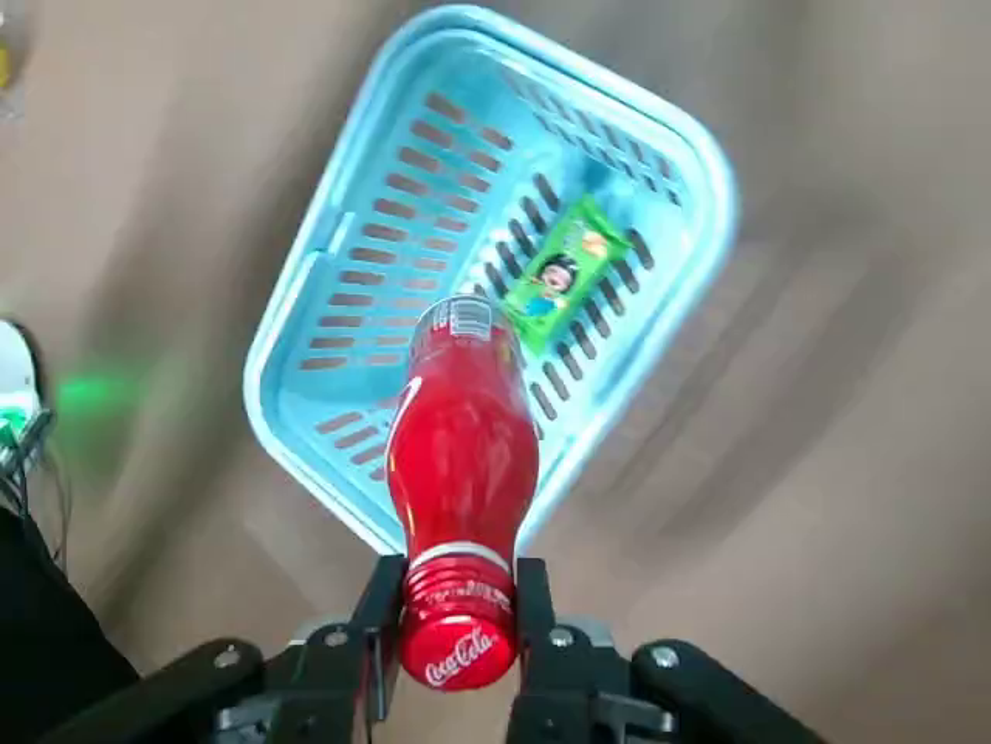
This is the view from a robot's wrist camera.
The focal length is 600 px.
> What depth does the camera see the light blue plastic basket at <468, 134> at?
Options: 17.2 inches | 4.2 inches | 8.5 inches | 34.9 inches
17.2 inches
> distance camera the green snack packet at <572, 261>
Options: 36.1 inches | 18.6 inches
18.6 inches
